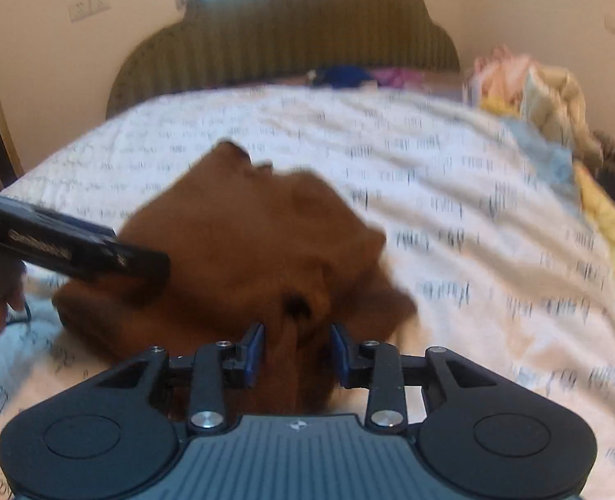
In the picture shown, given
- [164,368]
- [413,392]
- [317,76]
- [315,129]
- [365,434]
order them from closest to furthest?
[365,434]
[164,368]
[413,392]
[315,129]
[317,76]

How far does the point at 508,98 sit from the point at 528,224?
2.155 ft

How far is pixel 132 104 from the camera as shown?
3.193 ft

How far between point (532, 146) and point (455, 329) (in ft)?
1.433

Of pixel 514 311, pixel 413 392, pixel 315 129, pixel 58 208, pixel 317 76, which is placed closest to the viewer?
pixel 413 392

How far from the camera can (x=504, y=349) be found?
16.6 cm

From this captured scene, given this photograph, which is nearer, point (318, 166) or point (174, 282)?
point (174, 282)

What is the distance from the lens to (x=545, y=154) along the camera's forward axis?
1.255ft

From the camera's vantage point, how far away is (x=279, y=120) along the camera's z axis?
533 millimetres

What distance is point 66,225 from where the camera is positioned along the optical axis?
0.411 feet

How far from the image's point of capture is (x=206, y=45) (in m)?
0.994

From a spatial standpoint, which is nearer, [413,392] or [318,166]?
[413,392]

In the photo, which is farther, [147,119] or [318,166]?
[147,119]

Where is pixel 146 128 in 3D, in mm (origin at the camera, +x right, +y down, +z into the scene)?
(-357, -273, 576)

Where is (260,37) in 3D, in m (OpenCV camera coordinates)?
(-0.196, -0.917, 1.077)

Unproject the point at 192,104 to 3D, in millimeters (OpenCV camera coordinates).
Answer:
(-278, -358, 650)

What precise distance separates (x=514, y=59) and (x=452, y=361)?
1.086 metres

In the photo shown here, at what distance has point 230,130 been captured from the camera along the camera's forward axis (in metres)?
0.525

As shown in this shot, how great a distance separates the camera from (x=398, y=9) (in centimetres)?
126.7

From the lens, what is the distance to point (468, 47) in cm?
161.4

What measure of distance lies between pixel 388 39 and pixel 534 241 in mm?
1643

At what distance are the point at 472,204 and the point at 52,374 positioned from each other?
0.410 m

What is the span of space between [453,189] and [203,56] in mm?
1167
